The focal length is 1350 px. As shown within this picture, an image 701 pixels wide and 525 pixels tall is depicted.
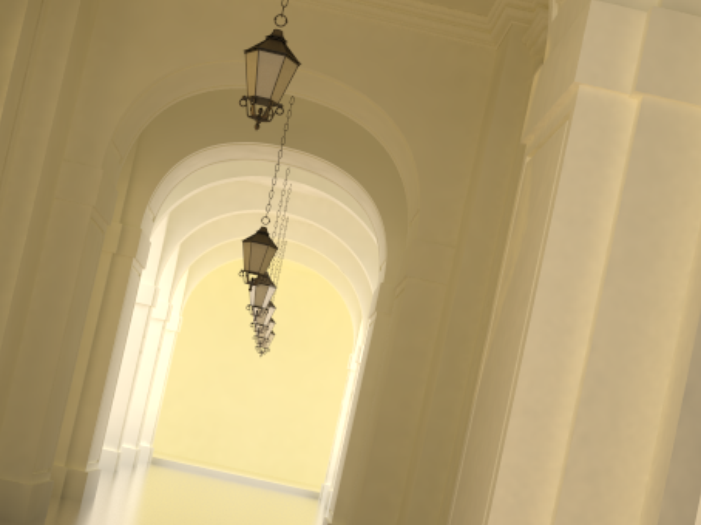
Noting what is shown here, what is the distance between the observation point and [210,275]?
1646 inches

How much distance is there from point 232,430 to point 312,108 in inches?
895

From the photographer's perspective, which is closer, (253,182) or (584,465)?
(584,465)

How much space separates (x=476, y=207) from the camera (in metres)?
14.3

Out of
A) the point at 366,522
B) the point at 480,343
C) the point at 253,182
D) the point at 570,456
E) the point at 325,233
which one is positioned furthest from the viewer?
the point at 325,233

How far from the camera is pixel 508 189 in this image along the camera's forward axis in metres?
14.2

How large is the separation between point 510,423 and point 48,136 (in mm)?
8799

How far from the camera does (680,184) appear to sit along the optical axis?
667 cm

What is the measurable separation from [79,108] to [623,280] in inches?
388

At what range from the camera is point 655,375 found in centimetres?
655

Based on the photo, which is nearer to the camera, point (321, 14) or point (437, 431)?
point (437, 431)

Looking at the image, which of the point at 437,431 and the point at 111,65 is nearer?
the point at 437,431

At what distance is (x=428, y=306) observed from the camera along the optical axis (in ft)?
49.9

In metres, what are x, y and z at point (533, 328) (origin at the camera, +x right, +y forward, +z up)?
(0.90, 6.64, -0.33)

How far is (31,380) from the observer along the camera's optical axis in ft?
48.7

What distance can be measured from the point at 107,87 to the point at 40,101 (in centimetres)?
121

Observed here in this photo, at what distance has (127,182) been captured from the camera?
64.3 ft

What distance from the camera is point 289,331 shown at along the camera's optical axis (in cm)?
4175

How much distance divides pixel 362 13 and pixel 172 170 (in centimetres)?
543

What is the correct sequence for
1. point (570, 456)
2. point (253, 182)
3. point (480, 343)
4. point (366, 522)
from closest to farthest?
1. point (570, 456)
2. point (480, 343)
3. point (366, 522)
4. point (253, 182)

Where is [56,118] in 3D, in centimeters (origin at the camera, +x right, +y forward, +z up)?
(-308, 1435, 150)

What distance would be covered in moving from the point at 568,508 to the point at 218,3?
10.2 m

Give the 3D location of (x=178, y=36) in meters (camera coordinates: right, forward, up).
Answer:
(-1.93, 15.40, 2.51)
